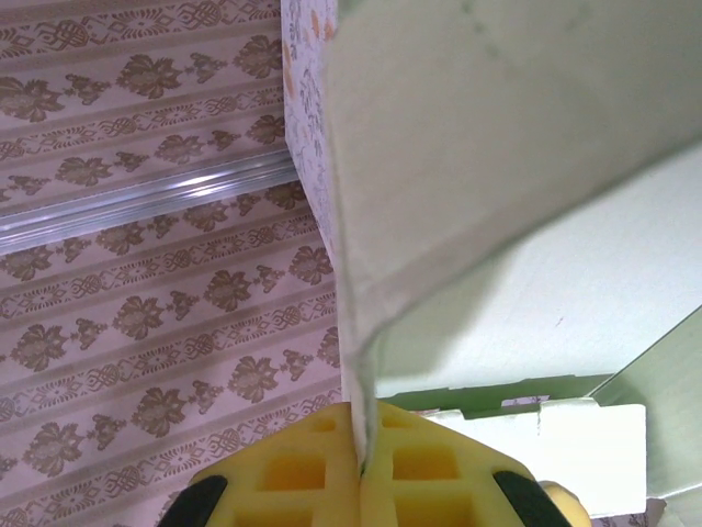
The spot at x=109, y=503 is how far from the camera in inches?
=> 21.5 in.
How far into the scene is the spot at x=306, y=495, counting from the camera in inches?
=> 2.4 in.
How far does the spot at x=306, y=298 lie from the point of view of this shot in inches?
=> 26.6 in.
